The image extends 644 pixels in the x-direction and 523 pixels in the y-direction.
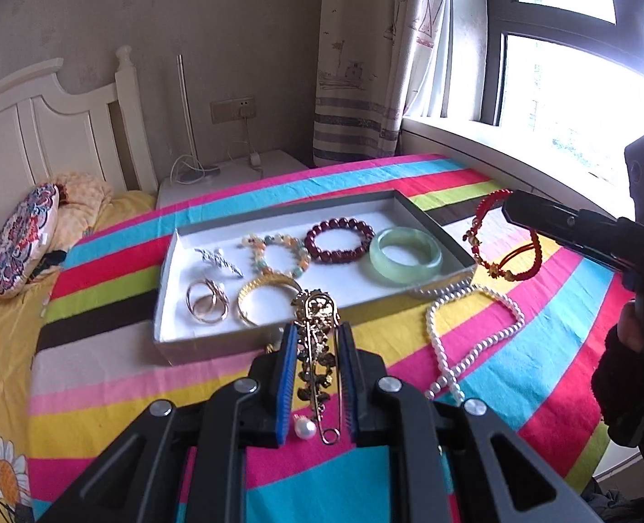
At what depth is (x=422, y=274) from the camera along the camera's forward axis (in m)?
0.26

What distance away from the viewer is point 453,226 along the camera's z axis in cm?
35.5

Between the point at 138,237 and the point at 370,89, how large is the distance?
2.561 ft

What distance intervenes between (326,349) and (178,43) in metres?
1.11

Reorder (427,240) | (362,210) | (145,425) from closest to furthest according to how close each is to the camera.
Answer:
(145,425) → (427,240) → (362,210)

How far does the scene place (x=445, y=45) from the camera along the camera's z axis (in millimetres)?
595

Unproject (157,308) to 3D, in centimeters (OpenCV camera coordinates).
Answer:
(-13.6, 3.8, 20.2)

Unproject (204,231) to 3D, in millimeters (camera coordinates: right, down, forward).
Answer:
(-141, -36, 316)

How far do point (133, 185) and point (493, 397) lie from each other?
3.834 feet

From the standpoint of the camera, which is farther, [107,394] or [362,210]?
[362,210]

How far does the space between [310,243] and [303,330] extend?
18.5 centimetres

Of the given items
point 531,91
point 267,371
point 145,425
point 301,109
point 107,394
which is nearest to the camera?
point 145,425

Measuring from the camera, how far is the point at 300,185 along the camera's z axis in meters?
0.46

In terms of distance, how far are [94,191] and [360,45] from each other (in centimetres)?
99.7

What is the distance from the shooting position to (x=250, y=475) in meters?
0.14

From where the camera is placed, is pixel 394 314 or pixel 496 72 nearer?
pixel 394 314

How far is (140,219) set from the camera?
0.39 m

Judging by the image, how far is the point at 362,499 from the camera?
12.3 centimetres

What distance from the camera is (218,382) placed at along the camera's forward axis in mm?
189

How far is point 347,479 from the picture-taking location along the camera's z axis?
13.5 centimetres

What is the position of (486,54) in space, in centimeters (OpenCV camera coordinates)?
(59.2, -74.0, 66.8)

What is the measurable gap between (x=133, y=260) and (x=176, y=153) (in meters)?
0.80

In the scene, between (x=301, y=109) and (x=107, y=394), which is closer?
(x=107, y=394)
